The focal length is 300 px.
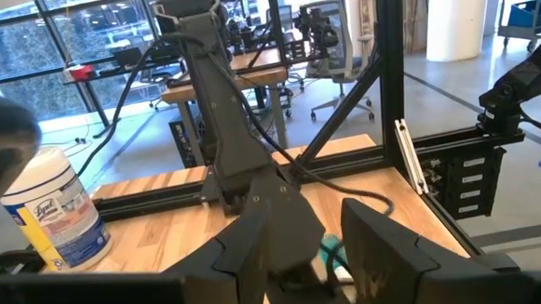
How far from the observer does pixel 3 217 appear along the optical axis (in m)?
2.653

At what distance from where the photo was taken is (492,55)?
3997 millimetres

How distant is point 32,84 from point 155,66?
2093 mm

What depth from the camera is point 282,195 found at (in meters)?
0.255

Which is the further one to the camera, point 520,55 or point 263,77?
point 520,55

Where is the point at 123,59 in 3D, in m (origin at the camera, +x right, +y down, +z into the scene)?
(-1.846, -1.169, 3.857)

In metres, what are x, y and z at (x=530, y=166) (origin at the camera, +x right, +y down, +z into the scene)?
(1.654, 0.095, 1.838)

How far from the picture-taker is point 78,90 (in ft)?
14.192

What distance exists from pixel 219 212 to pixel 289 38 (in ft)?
5.574

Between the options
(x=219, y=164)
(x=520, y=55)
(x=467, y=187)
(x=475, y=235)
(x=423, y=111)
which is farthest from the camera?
(x=520, y=55)

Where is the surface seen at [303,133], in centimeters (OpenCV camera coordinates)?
(31.1, -17.5, 285.6)

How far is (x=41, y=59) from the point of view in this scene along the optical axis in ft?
14.290

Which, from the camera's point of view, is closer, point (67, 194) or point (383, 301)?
point (383, 301)

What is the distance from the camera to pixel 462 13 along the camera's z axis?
3672mm

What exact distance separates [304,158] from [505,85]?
0.423 m

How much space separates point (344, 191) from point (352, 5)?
171.58 inches

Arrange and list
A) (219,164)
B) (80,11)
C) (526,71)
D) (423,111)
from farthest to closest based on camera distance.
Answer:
(80,11) → (423,111) → (526,71) → (219,164)

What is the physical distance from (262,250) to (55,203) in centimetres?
53.7

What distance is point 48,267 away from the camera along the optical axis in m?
0.562

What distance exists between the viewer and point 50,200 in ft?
1.592

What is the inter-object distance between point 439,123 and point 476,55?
2.193 metres

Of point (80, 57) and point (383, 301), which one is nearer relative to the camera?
point (383, 301)

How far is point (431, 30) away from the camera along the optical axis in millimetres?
4023
